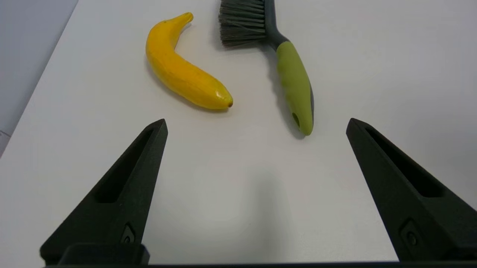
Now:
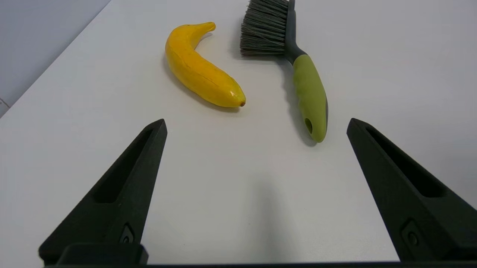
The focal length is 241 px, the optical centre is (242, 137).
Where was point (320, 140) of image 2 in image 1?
[308, 134]
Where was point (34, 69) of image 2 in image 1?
[21, 92]
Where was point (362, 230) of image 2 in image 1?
[351, 218]
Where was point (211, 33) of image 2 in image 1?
[190, 24]
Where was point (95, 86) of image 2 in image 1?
[85, 102]
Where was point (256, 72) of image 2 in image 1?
[240, 64]
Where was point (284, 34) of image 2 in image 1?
[263, 19]
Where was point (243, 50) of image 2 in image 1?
[224, 41]
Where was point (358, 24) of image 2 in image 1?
out of view
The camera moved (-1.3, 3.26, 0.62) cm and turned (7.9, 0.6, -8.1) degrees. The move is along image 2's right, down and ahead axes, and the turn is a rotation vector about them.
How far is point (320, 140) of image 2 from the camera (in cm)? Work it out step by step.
In image 1: (308, 134)
Lens distortion: small
Corrected for the turn = (308, 134) rotated by (-7.9, -0.6, 8.1) degrees = (303, 177)
Parallax in y = 177 - 140 = 37 px
Pixels from centre = 177 - 137 = 40 px
Depth = (focal length × move down - pixels from centre × move ahead) / parallax = (241 × 3.26 - 40 × 0.62) / 37 = (785.66 - 24.8) / 37 = 760.86 / 37 = 20.6 cm
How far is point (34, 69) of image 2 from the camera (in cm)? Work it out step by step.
In image 1: (21, 92)
Lens distortion: small
Corrected for the turn = (21, 92) rotated by (-7.9, -0.6, 8.1) degrees = (28, 95)
Parallax in y = 95 - 69 = 26 px
Pixels from centre = 95 - 137 = -42 px
Depth = (focal length × move down - pixels from centre × move ahead) / parallax = (241 × 3.26 - (-42) × 0.62) / 26 = (785.66 - (-26.04)) / 26 = 811.7 / 26 = 31.2 cm
